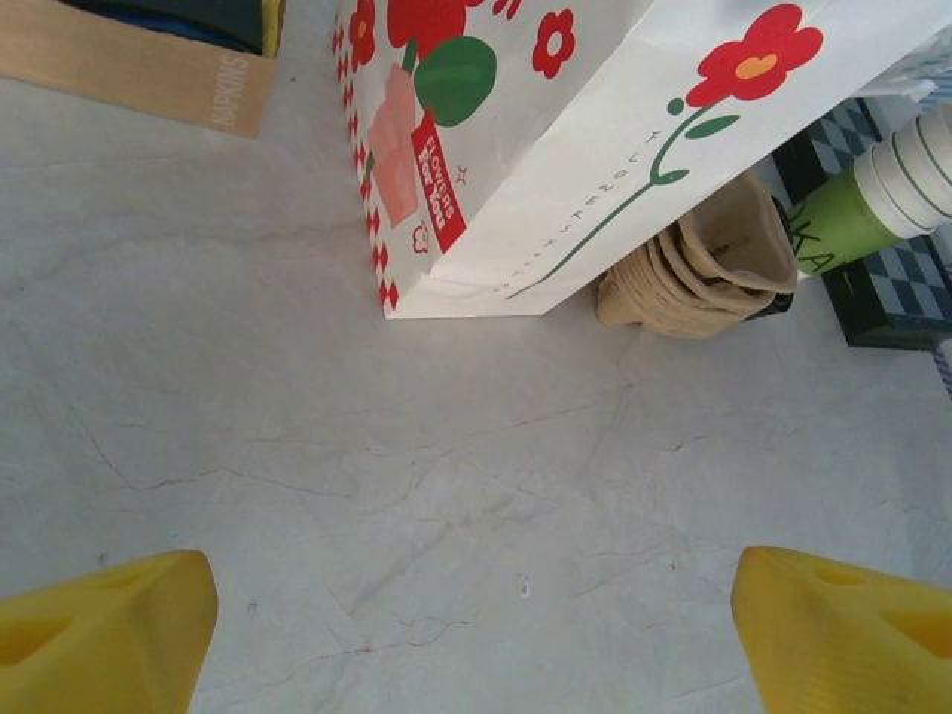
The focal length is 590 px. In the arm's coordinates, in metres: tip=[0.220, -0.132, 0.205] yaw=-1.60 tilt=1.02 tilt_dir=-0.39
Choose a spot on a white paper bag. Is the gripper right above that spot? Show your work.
White paper bag: pixel (533, 134)
Going straight down, the gripper lands at: (243, 627)
Gap right in the picture ≈ 0.046 m
Gap up in the picture ≈ 0.153 m
Picture right, in the arm's axes = (cos(yaw), sin(yaw)) = (cos(-1.60), sin(-1.60)) = (-0.029, -1.000)
Picture up, in the arm's axes = (-sin(yaw), cos(yaw)) = (1.000, -0.029)
Move = gap right × picture right + gap up × picture up = 0.046 × (-0.029, -1.000) + 0.153 × (1.000, -0.029) = (0.152, -0.050) m
Goal = tip + move = (0.220, -0.132) + (0.152, -0.050) = (0.372, -0.182) m
Distance to move = √(0.152² + (-0.050)²) = 0.160 m
Lined up (within 0.02 m)? 0.160 ≥ 0.02, so no
